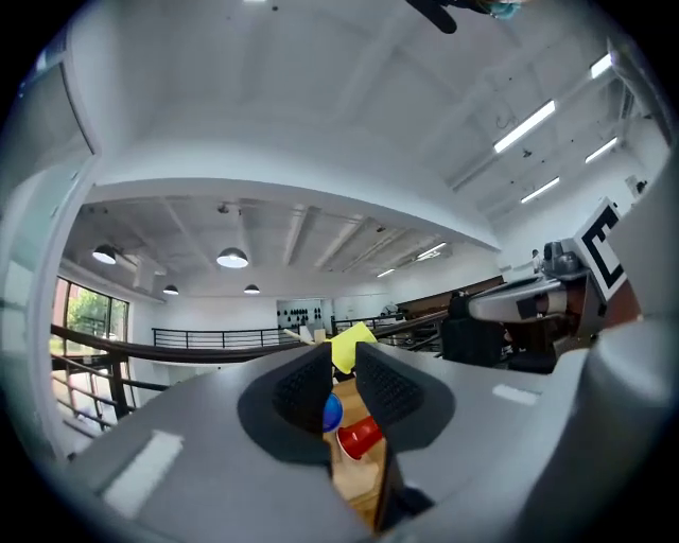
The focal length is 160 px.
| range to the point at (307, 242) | 5.34 m. |
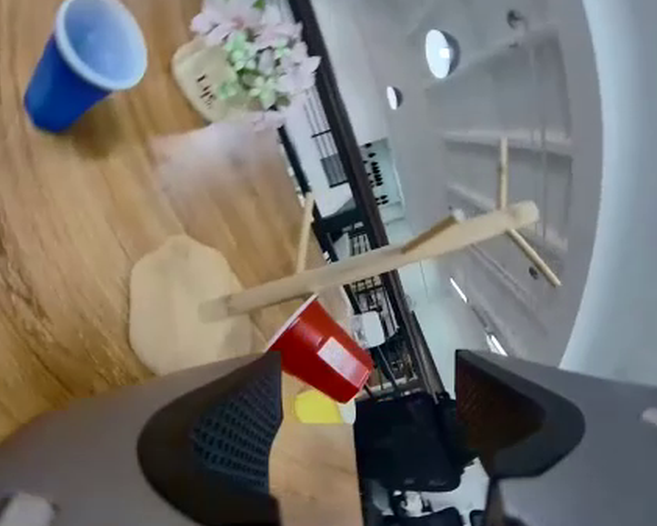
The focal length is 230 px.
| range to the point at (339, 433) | 0.44 m. |
